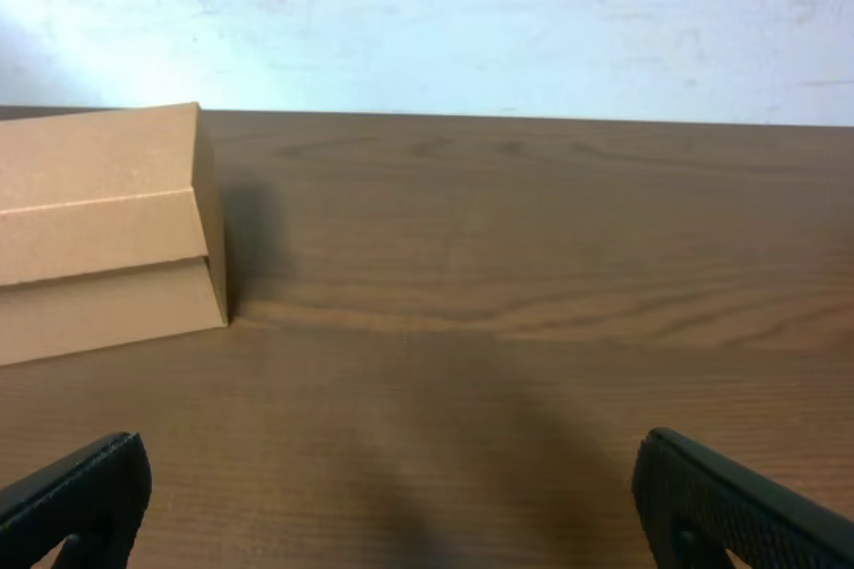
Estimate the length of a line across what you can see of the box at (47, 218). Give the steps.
True size ≈ 15.3 cm
Endpoints: (39, 118), (59, 353)
Size in the image = sqrt((59 - 39)^2 + (353 - 118)^2) = 236 px
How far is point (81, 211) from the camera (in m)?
0.25
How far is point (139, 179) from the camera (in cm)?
27.1
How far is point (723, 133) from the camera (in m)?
0.56
